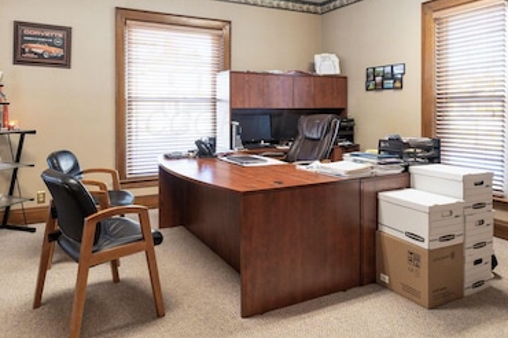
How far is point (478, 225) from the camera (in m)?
2.44
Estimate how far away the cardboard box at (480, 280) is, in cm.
245.3
